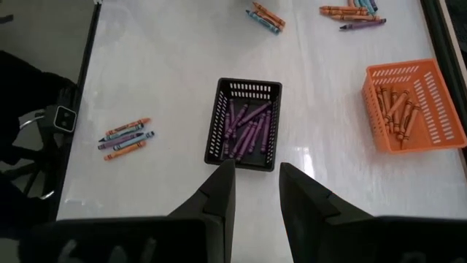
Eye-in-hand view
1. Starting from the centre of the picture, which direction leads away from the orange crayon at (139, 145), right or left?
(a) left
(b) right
b
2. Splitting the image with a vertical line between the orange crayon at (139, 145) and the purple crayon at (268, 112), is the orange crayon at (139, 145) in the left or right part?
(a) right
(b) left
b
